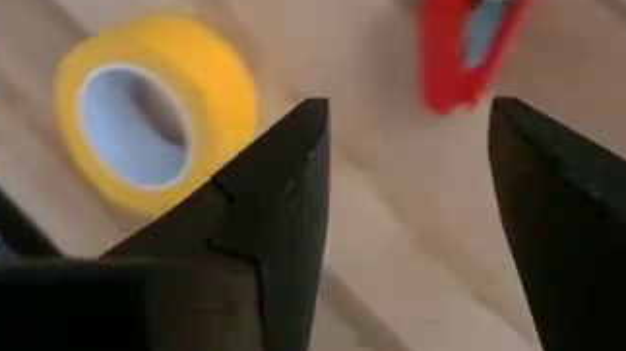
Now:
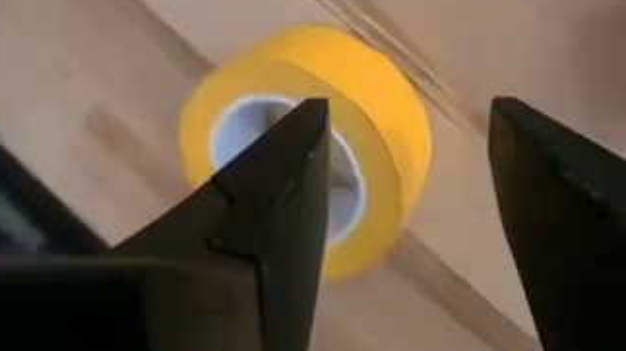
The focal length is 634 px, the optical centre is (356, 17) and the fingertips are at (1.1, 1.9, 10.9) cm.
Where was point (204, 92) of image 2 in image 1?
[78, 55]
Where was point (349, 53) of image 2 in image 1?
[196, 36]
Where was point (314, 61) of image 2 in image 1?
[165, 40]
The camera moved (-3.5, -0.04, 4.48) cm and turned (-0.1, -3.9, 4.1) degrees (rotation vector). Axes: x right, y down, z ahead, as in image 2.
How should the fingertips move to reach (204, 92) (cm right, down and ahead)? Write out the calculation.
Same point in image 1: (78, 55)
Lens distortion: small
With the camera's turn undone = (78, 55) rotated by (0.1, 3.9, -4.1) degrees = (131, 71)
Shift in x = 131 - 204 = -73 px
Pixels from centre = 131 - 356 = -225 px
Depth = (focal length * move right - pixels from centre * move ahead) / shift = (634 * (-3.5) - (-225) * 4.48) / (-73) = (-2219 - (-1008)) / (-73) = -1211 / (-73) = 16.6 cm
Right of the camera = (x - centre x) * depth / focal length = (204 - 356) * 16.6 / 634 = -4.0 cm
Down from the camera = (y - centre y) * depth / focal length = (92 - 17) * 16.6 / 634 = 2.0 cm
From the fingertips = (right, down, depth) - fingertips = (-4.0, 2.0, 16.6) - (1.1, 1.9, 10.9) = (-5.1, 0.1, 5.7) cm
Is that point where the fingertips would close? no
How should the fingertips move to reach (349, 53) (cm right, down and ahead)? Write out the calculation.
Same point in image 1: (196, 36)
Lens distortion: small
With the camera's turn undone = (196, 36) rotated by (0.1, 3.9, -4.1) degrees = (243, 44)
Shift in x = 243 - 349 = -106 px
Pixels from centre = 243 - 356 = -113 px
Depth = (focal length * move right - pixels from centre * move ahead) / shift = (634 * (-3.5) - (-113) * 4.48) / (-106) = (-2219 - (-506.24)) / (-106) = -1712.76 / (-106) = 16.2 cm
Right of the camera = (x - centre x) * depth / focal length = (349 - 356) * 16.2 / 634 = -0.2 cm
Down from the camera = (y - centre y) * depth / focal length = (53 - 17) * 16.2 / 634 = 0.9 cm
From the fingertips = (right, down, depth) - fingertips = (-0.2, 0.9, 16.2) - (1.1, 1.9, 10.9) = (-1.3, -1.0, 5.3) cm
Is that point where the fingertips would close? no
